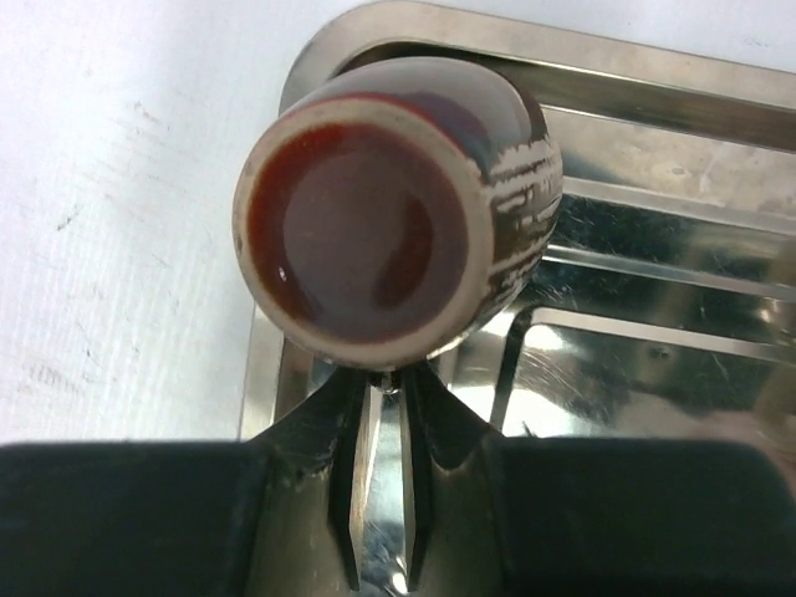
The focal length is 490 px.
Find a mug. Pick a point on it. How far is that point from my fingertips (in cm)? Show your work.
Where the fingertips would meet: at (385, 358), depth ≈ 14.9 cm
Mug: at (396, 204), depth ≈ 10.0 cm
Ahead = object depth − fingertip depth = 10.0 − 14.9 = -4.9 cm
Right of the fingertips ≈ 0.3 cm
Down from the fingertips ≈ -3.8 cm
Total distance = √(ahead² + right² + down²) = √((-4.9)² + 0.3² + (-3.8)²) = 6.2 cm
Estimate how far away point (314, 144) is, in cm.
9.9
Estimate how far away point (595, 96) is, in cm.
15.5
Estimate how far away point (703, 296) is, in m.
0.167
